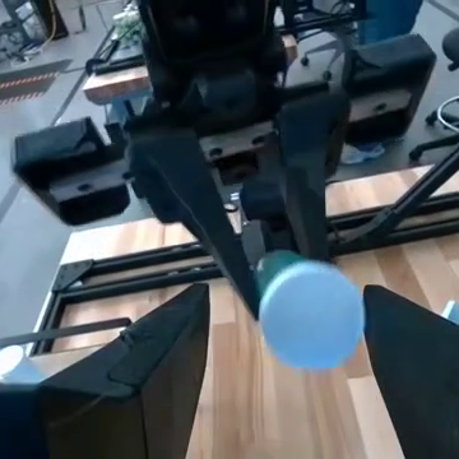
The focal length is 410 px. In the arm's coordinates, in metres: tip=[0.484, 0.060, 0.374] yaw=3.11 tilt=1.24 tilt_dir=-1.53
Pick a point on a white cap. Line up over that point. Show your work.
White cap: at (311, 305)
Spot straight below the gripper: below the image
Error right in the image ~ 0.005 m
Error up in the image ~ -0.009 m (as if seen from straight overhead; perspective puts the point's pixel above the landing spot)
Image right, in the arm's axes = (cos(yaw), sin(yaw)) = (cos(3.11), sin(3.11)) = (-1.000, 0.032)
Image up, in the arm's axes = (-sin(yaw), cos(yaw)) = (-0.032, -1.000)
Move = error right * image right + error up * image up = 0.005 * (-1.000, 0.032) + (-0.009) * (-0.032, -1.000) = (-0.005, 0.009) m
New position = tip + move = (0.484, 0.060) + (-0.005, 0.009) = (0.479, 0.069) m
Length of the move = sqrt((-0.005)**2 + 0.009**2) = 0.010 m
Already lined up (within 0.02 m)? 0.010 < 0.02, so yes
